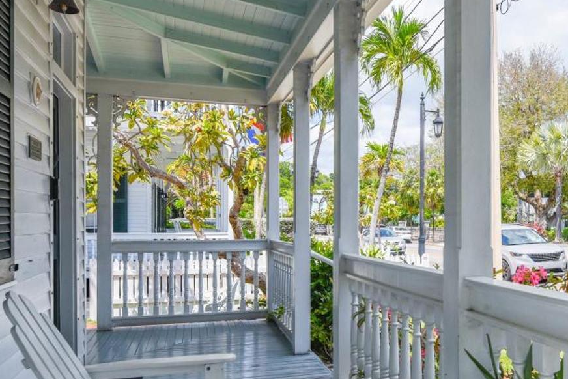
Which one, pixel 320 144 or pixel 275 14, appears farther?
pixel 320 144

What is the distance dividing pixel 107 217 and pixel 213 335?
1.57m

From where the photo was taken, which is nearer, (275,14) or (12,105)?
(12,105)

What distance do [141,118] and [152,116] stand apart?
18cm

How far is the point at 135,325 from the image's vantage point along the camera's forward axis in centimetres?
707

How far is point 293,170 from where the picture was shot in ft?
17.6

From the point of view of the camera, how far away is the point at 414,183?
52.2 ft

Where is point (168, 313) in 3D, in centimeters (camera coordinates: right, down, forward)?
(-124, 140, 723)

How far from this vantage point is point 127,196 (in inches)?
588

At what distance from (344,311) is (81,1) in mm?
3061

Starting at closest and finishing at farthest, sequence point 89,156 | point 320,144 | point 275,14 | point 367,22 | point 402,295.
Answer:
point 402,295, point 367,22, point 275,14, point 89,156, point 320,144

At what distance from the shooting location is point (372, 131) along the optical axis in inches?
472

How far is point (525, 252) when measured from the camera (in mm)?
5605

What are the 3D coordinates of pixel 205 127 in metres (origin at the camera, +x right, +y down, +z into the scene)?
(-0.97, -0.79, 8.51)

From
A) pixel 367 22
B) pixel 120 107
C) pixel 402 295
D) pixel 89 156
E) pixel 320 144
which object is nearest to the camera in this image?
pixel 402 295

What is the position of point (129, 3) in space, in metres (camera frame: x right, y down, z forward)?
(-1.12, -1.39, 5.06)

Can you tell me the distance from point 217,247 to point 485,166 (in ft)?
17.3

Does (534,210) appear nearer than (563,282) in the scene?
No

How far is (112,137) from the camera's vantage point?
276 inches

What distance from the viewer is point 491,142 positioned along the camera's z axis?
7.15 feet

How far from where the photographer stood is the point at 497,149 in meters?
2.25

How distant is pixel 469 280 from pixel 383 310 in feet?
3.99

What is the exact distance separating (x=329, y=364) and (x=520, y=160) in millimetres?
2368
